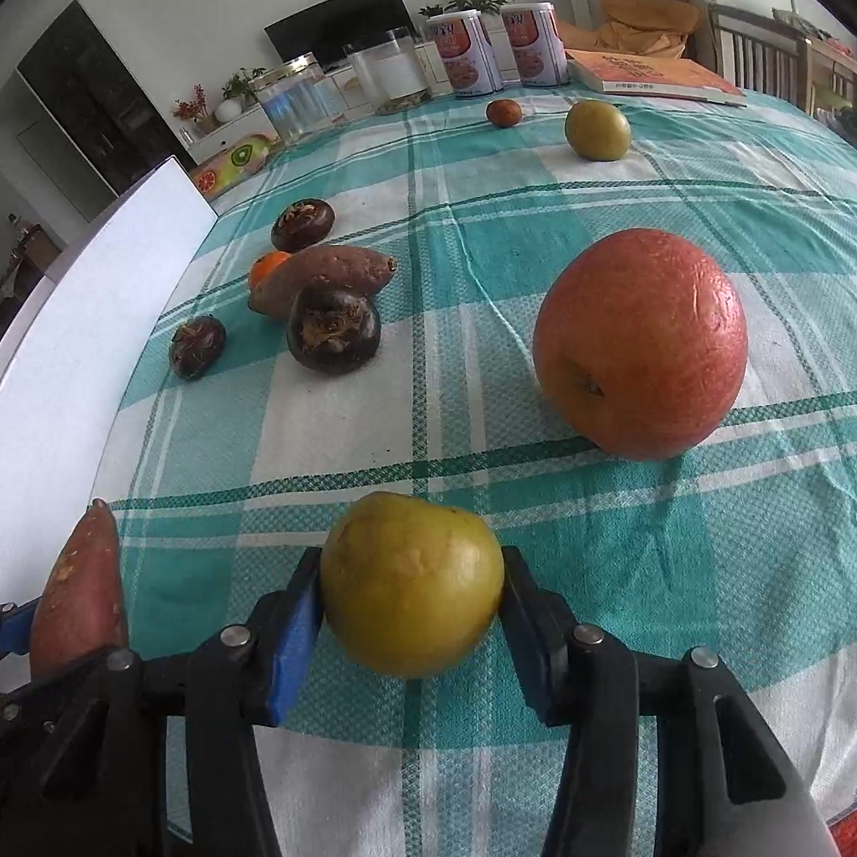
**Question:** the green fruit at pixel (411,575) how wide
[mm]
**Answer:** 45 mm

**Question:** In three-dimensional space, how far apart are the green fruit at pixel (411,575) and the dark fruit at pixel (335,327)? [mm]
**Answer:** Just about 118 mm.

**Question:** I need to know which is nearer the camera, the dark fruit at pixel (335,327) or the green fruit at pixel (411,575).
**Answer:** It's the green fruit.

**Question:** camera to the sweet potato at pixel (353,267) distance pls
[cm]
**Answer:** About 17 cm from the camera.

